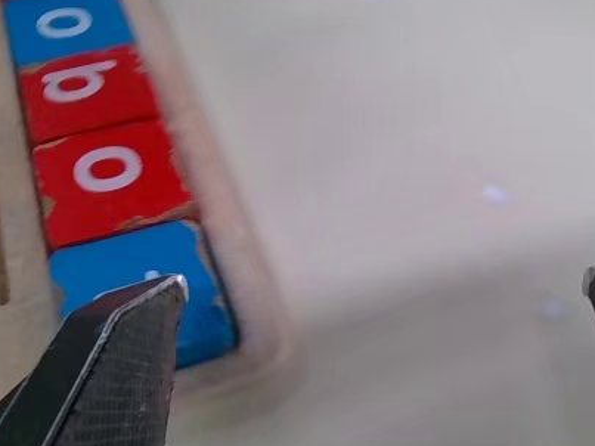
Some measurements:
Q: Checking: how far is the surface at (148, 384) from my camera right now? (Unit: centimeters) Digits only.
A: 8.2
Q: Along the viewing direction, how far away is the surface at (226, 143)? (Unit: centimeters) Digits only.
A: 15.6
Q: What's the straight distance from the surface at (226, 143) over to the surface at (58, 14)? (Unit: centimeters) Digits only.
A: 6.5
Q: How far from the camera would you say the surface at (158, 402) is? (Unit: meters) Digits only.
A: 0.085
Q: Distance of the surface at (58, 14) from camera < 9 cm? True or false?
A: false
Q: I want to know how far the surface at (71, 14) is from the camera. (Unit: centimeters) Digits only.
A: 17.4
